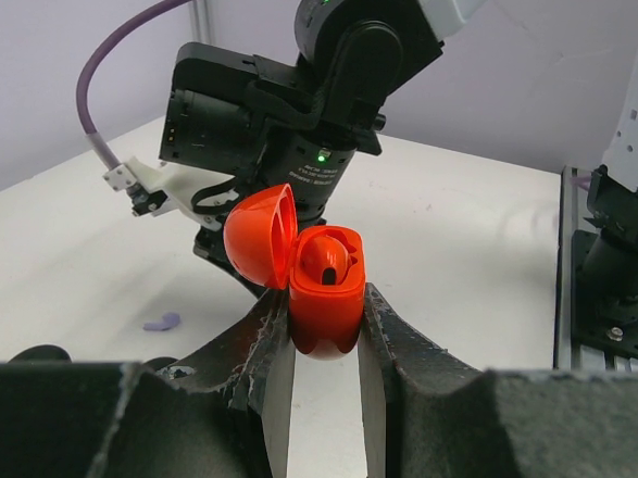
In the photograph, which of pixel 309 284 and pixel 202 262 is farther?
pixel 202 262

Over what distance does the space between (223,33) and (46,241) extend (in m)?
0.554

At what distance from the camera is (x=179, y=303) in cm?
42.7

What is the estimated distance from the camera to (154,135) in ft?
2.412

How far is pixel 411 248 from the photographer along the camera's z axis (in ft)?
1.673

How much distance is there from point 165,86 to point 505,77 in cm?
61.2

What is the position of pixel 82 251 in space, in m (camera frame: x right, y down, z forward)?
(-0.269, 0.014, 0.485)

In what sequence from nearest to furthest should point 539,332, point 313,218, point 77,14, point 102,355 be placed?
1. point 313,218
2. point 102,355
3. point 539,332
4. point 77,14

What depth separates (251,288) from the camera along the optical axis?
0.372m

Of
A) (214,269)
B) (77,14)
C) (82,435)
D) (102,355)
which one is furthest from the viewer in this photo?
(77,14)

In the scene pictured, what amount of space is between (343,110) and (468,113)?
0.564 meters

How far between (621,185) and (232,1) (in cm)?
72.9

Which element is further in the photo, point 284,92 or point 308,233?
point 284,92

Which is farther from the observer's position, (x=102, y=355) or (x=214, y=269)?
(x=214, y=269)

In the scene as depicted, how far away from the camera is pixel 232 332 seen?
9.7 cm

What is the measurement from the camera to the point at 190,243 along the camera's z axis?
503mm

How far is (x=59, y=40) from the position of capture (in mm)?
613

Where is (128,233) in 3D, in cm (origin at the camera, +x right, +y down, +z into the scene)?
(-22.9, -0.7, 51.6)

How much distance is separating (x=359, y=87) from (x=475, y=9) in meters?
0.078

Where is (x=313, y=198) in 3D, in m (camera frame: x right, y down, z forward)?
(-0.004, -0.027, 0.288)

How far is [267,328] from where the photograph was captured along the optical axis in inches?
3.92

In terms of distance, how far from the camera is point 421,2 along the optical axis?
0.717 feet

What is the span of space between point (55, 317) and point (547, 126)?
73.0cm
